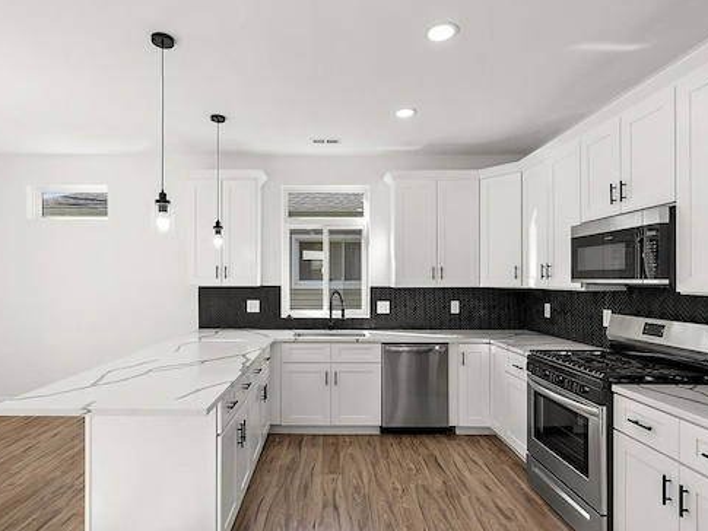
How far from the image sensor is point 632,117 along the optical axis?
108 inches

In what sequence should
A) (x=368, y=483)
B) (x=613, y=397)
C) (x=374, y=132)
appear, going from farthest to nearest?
(x=374, y=132)
(x=368, y=483)
(x=613, y=397)

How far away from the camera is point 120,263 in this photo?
4.74 metres

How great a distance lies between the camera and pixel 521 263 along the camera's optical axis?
4115 millimetres

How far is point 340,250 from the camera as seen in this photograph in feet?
16.2

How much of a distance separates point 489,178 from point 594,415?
99.8 inches

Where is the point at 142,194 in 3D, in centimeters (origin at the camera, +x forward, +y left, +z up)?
(477, 219, 73)

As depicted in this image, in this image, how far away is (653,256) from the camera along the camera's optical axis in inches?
96.6

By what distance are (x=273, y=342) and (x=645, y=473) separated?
2.86 meters

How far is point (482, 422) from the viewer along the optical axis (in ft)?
13.7

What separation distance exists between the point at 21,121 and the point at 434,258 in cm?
370

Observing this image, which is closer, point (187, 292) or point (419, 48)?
point (419, 48)

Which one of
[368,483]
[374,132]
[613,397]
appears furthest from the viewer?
[374,132]

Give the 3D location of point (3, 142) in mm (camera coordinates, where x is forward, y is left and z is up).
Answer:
(4254, 3257, 1143)

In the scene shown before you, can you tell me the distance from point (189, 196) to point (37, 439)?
253 centimetres

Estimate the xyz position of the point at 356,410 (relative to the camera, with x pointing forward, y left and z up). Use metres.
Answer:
(4.19, -0.02, -1.31)

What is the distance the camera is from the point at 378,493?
9.96 ft

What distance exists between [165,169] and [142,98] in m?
1.55

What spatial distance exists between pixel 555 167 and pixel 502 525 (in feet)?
8.17

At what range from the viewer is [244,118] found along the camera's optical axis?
12.1ft

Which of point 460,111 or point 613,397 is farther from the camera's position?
point 460,111

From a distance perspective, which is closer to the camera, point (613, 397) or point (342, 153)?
point (613, 397)

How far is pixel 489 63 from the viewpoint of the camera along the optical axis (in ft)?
9.34
